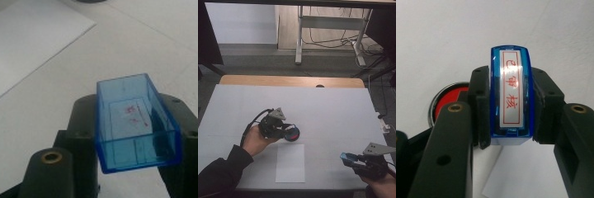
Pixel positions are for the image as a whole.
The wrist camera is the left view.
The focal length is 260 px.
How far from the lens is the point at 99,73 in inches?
9.13

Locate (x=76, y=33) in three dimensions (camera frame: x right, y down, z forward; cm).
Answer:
(-2.2, -6.6, 26.3)

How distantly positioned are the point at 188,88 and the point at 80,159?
157mm

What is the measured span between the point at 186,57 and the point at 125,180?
0.121 metres

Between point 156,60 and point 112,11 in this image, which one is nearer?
point 156,60

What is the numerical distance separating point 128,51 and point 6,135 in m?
0.129

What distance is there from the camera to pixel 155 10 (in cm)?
26.8

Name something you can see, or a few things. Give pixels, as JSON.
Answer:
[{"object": "clear blue cap", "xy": [136, 122]}]

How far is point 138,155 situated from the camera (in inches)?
2.97

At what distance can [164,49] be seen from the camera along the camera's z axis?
23.7 centimetres

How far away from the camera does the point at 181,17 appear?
25.7 centimetres

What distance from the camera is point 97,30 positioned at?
0.262m

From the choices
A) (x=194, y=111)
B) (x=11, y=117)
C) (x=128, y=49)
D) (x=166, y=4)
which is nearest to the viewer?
(x=194, y=111)

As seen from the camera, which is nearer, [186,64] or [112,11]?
[186,64]

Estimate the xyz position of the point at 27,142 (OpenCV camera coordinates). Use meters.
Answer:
(-0.055, 0.034, 0.204)

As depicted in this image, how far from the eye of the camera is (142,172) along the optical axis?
17.8 centimetres

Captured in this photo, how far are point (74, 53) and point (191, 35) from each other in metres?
0.111

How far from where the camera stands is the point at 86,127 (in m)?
0.084
